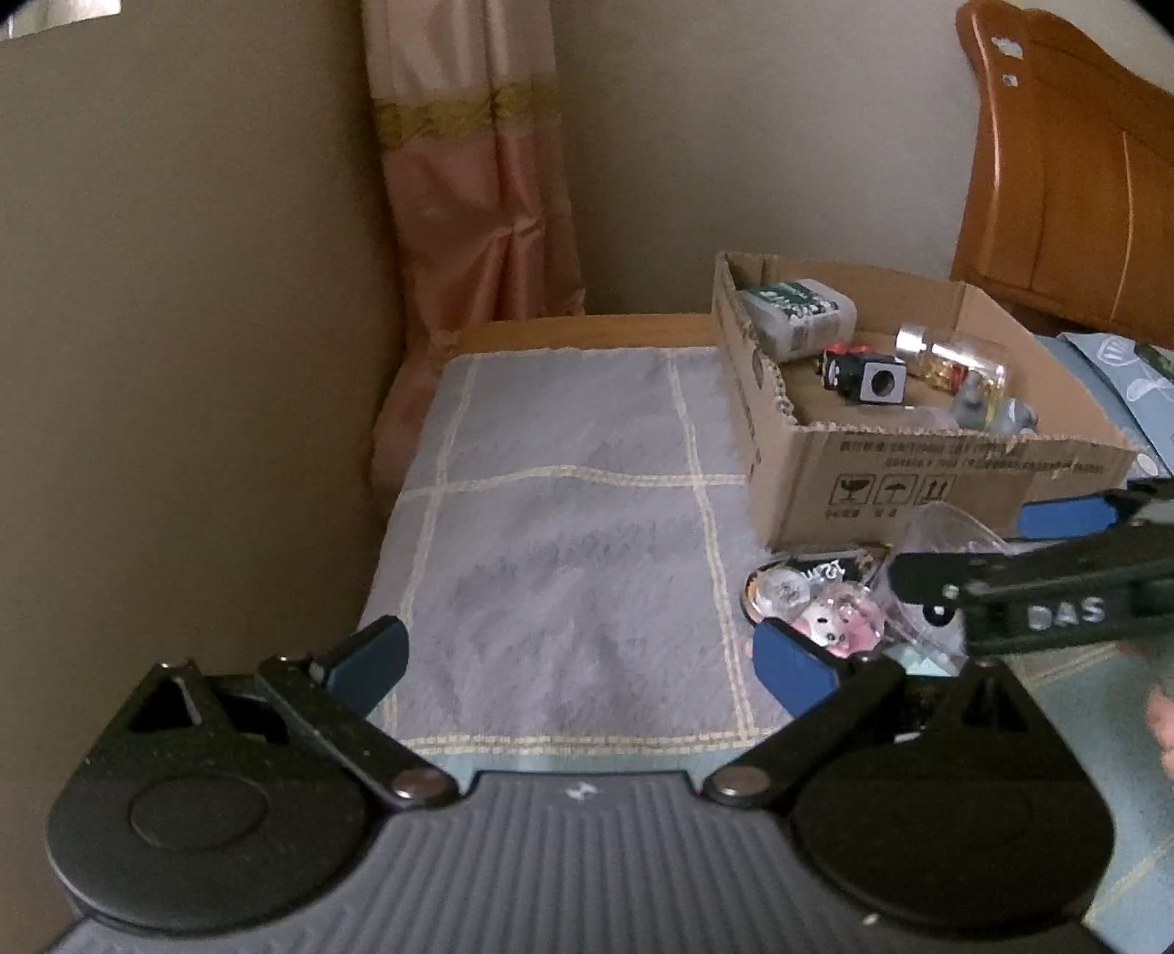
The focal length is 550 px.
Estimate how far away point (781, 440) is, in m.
0.220
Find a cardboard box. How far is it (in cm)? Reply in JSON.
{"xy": [918, 470], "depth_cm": 21.9}
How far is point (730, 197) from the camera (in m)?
0.821
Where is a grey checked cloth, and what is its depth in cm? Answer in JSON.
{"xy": [566, 514], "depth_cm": 27.9}
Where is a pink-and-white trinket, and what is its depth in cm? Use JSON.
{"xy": [837, 624], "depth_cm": 19.5}
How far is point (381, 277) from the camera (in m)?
0.630
